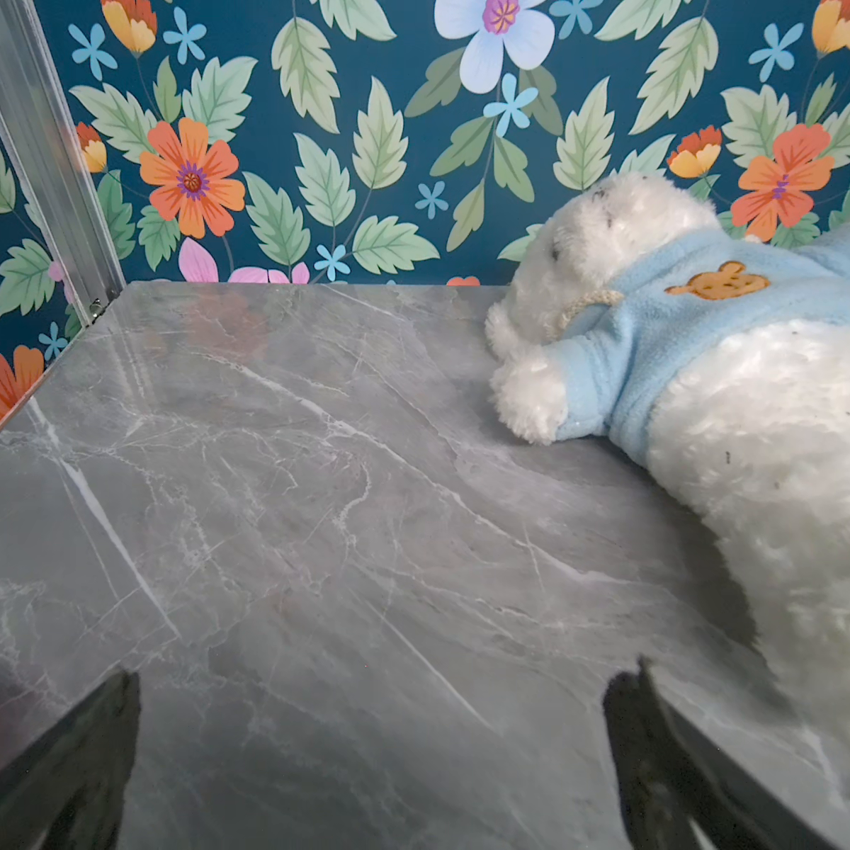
finger-to-white plush bear gap - 192mm
